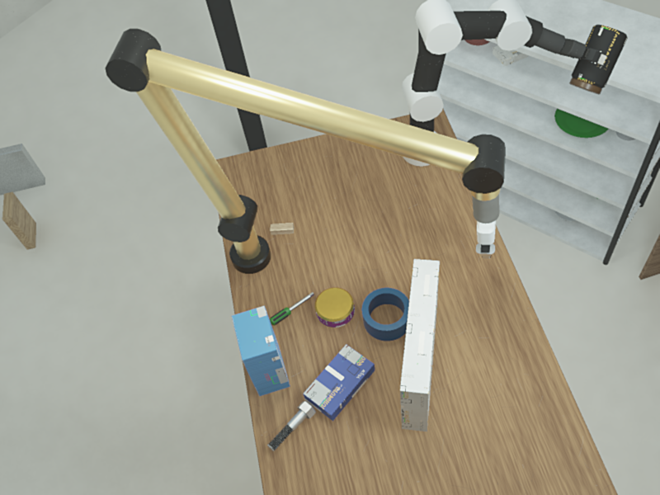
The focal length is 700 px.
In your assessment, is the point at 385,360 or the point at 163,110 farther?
the point at 385,360

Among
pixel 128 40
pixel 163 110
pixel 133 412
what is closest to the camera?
pixel 128 40

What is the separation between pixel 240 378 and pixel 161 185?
953 mm

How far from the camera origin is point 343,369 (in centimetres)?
141.5

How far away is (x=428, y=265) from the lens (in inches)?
53.09

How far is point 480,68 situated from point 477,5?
186 mm

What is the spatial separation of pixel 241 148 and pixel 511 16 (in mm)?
1614

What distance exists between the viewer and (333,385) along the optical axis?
139.7 cm

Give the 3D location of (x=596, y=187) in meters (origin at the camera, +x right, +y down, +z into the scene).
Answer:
(0.853, -0.192, 2.234)

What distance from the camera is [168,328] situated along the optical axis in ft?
8.098

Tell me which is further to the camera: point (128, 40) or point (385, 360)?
point (385, 360)

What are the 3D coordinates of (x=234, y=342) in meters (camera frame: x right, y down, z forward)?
(-0.330, 0.330, 2.410)

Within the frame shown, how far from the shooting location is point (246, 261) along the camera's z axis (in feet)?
5.205

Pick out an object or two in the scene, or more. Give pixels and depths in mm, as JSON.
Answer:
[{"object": "block", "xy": [282, 228], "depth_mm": 1653}, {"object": "box", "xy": [260, 351], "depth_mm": 1300}, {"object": "bolt", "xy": [292, 424], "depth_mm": 1368}, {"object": "jar", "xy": [597, 72], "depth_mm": 1582}]

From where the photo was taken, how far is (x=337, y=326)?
149.9cm

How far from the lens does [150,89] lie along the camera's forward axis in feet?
3.889

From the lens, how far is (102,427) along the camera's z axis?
2282 mm

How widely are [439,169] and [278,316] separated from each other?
557 mm
